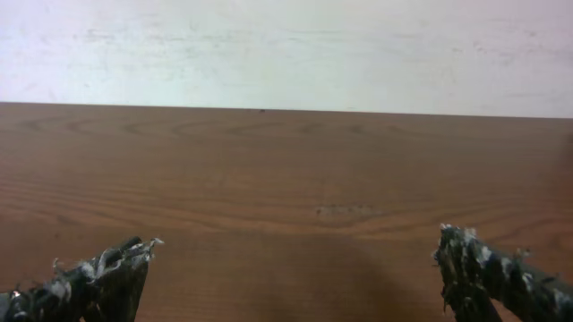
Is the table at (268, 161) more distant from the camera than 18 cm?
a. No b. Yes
b.

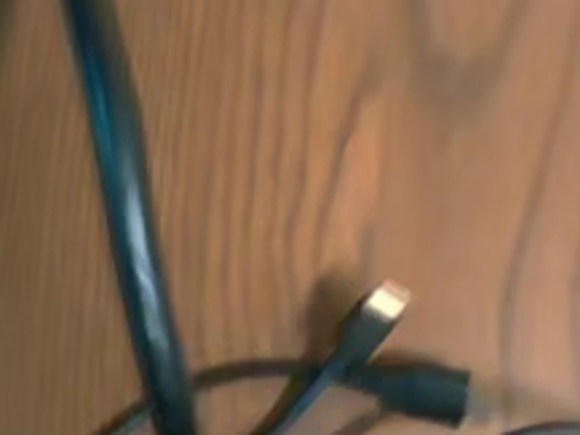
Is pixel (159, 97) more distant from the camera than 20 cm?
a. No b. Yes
b.

